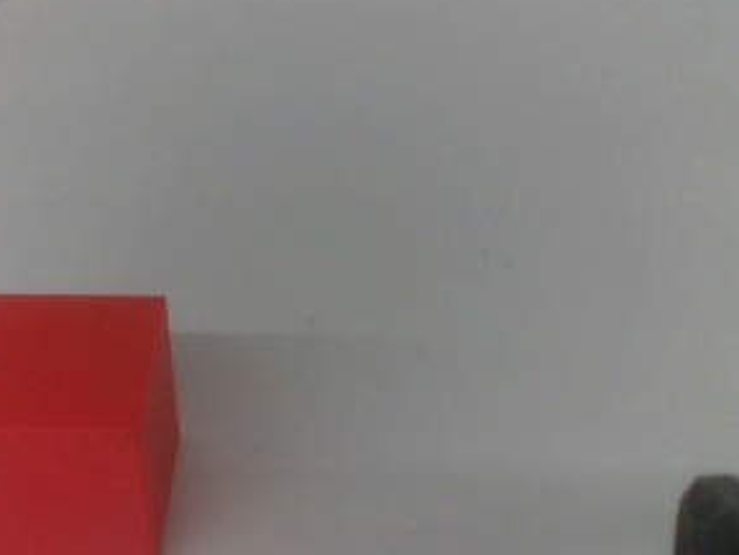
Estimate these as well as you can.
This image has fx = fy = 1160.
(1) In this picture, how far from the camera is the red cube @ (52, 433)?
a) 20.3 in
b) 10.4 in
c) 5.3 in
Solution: b)
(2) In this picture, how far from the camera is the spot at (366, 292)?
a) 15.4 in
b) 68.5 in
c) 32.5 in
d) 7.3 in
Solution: a)
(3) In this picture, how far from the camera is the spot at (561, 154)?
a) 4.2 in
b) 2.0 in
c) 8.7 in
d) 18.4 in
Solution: d)
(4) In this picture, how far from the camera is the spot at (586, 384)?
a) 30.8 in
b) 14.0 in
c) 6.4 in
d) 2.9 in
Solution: b)
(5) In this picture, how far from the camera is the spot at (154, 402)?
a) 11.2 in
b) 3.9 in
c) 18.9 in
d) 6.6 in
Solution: a)
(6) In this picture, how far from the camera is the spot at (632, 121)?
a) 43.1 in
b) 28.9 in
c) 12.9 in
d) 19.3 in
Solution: d)
